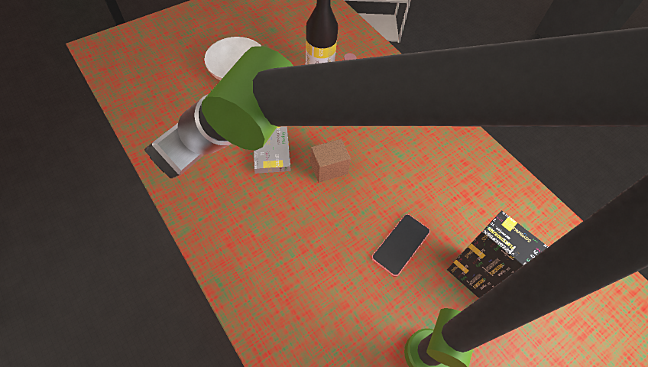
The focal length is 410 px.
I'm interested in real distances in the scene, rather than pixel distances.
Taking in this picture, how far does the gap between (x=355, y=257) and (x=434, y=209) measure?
221mm

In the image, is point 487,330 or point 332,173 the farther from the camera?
point 332,173

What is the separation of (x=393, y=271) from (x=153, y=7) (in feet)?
8.000

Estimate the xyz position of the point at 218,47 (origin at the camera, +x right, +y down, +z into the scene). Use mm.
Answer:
(-289, -373, 1131)

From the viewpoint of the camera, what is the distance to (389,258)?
871 mm

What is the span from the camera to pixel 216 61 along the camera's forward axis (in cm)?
112.8

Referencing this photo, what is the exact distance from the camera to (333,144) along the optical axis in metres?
0.941

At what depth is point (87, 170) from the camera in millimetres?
1934

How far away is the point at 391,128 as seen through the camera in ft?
3.481

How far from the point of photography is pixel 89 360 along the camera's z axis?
1.521m

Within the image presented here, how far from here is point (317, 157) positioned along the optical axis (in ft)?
3.024

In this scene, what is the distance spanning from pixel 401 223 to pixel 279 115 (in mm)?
633

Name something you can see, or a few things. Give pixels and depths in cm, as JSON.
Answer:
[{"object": "phone", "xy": [400, 245], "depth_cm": 88.7}, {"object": "box", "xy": [273, 154], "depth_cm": 97.4}]

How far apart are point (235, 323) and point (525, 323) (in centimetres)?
53.7

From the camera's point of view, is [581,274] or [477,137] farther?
[477,137]

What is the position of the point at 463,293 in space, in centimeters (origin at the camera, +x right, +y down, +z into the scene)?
(28.8, 22.7, 84.9)

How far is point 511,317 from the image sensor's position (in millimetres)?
438

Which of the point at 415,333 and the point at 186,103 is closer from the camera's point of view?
the point at 415,333
